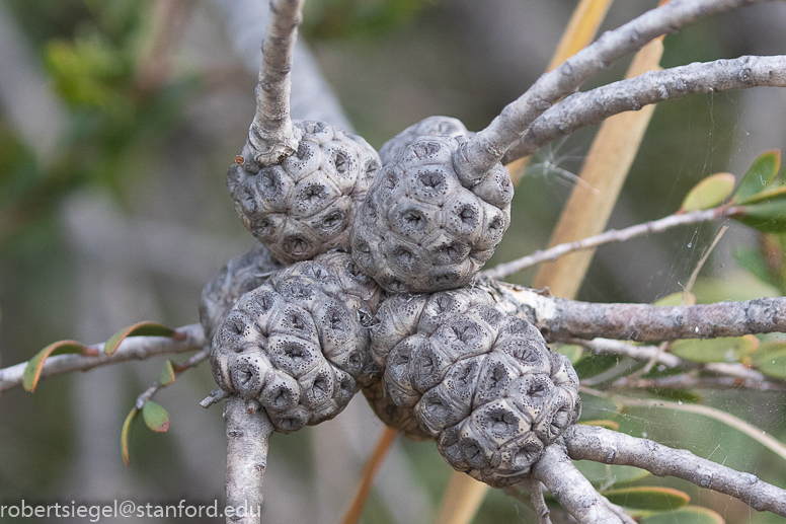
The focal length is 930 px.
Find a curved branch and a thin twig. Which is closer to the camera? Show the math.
Curved branch: pixel (245, 459), depth ≈ 15.4 cm
Thin twig: pixel (610, 239), depth ≈ 19.4 cm
Compare the depths: 15.4 < 19.4
Answer: curved branch
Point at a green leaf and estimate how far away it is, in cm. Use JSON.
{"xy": [716, 349], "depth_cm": 18.9}
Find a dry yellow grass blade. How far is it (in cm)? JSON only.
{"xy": [598, 185], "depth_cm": 20.2}
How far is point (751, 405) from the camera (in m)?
0.186
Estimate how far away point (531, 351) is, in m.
0.154
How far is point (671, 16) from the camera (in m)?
0.129
